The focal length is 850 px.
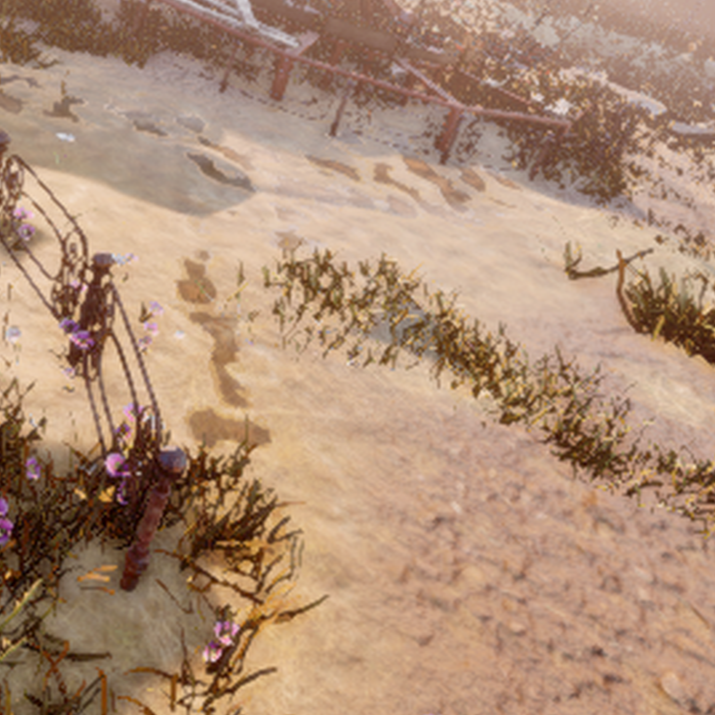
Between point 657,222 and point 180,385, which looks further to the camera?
point 657,222

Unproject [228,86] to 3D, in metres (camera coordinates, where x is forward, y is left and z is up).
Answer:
(14.32, 2.27, 4.76)

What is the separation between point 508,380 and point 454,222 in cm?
419

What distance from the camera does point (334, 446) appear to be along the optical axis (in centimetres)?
696

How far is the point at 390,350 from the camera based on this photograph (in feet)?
26.5

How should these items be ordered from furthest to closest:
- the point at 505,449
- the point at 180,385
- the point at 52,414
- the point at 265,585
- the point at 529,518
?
the point at 505,449
the point at 529,518
the point at 180,385
the point at 52,414
the point at 265,585

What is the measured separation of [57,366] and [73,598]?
6.55 feet

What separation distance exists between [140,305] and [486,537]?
10.9 feet

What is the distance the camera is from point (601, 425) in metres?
8.08

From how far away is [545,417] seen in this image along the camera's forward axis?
26.7 feet

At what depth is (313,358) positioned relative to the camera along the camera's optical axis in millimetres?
7861

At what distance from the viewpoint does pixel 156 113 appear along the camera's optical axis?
11716 millimetres

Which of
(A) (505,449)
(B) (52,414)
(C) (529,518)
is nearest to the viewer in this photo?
(B) (52,414)

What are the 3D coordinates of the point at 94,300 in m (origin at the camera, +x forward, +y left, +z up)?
(6.10, 1.93, 0.42)

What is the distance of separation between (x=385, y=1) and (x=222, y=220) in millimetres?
14197

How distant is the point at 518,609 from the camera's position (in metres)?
6.29

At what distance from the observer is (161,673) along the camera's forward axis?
182 inches

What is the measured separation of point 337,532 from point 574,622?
1638 mm

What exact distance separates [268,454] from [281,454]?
0.12 meters

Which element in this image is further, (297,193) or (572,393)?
(297,193)

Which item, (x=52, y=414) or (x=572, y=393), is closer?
(x=52, y=414)

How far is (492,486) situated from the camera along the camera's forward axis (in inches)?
291

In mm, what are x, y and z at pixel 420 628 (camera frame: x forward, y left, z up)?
(5771, -322, -1562)
